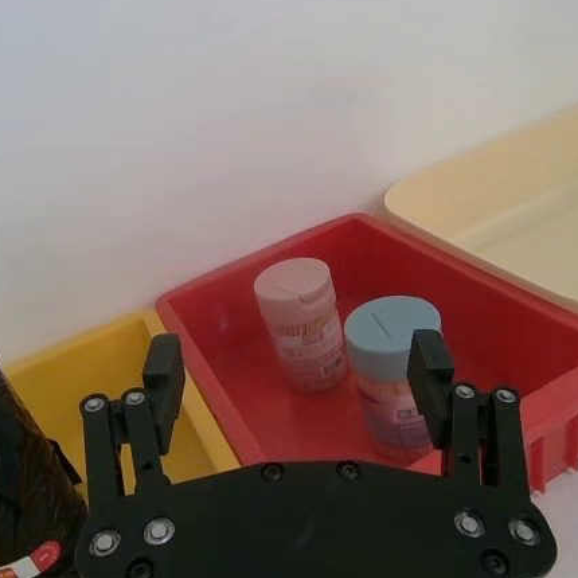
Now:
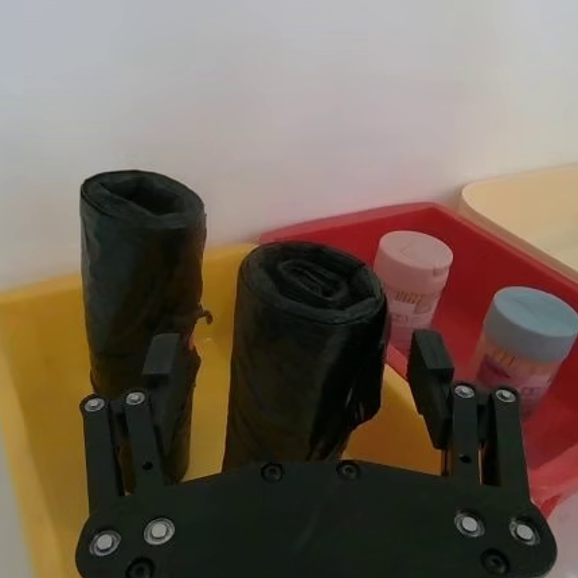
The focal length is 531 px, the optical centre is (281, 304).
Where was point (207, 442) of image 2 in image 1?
hidden
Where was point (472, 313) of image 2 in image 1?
hidden
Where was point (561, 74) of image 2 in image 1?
[472, 33]
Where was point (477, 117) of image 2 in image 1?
[376, 112]
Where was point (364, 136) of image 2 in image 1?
[235, 175]
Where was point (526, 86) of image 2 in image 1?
[428, 61]
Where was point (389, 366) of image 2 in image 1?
[218, 421]
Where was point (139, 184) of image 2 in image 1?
out of view
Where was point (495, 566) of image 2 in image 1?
on the gripper
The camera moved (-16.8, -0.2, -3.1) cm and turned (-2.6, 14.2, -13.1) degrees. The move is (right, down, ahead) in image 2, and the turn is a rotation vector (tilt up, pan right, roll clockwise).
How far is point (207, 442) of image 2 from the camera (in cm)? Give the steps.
Same point in image 1: hidden, so can't triangulate
Estimated depth ~ 31.4 cm
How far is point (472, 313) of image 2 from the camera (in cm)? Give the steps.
Same point in image 1: hidden, so can't triangulate
Estimated depth ~ 44.5 cm
